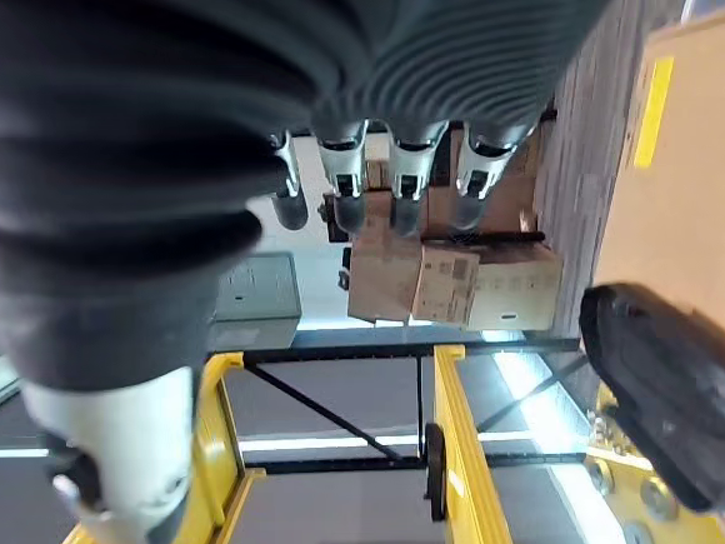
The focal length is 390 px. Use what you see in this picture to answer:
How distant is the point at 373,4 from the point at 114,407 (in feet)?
0.26

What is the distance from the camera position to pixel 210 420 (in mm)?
949

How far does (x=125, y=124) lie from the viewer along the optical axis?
0.05 meters

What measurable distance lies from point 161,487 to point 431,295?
176.6 cm

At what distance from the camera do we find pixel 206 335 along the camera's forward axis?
0.08 meters

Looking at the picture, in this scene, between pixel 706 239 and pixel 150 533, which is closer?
pixel 150 533

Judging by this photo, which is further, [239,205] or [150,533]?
[150,533]

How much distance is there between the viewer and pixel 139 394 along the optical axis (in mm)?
64

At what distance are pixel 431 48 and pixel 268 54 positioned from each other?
0.120ft

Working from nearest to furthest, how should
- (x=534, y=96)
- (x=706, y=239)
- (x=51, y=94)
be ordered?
(x=51, y=94) → (x=534, y=96) → (x=706, y=239)

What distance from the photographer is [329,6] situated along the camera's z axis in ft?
0.22

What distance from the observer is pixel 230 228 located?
6.7cm

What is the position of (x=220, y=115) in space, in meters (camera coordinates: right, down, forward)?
(-0.022, -0.024, 0.063)

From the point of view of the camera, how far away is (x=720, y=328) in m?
0.40

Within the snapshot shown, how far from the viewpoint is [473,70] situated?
0.296 ft

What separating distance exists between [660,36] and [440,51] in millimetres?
537

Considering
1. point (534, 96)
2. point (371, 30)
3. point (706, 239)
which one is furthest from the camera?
point (706, 239)

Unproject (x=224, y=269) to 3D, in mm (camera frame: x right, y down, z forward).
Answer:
(-24, 0, 67)

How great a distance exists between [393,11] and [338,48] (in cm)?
1.2

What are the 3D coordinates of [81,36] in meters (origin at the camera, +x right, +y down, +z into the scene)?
(-0.033, -0.027, 0.048)

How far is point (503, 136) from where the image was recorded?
4.81 inches

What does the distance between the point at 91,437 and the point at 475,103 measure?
0.11m
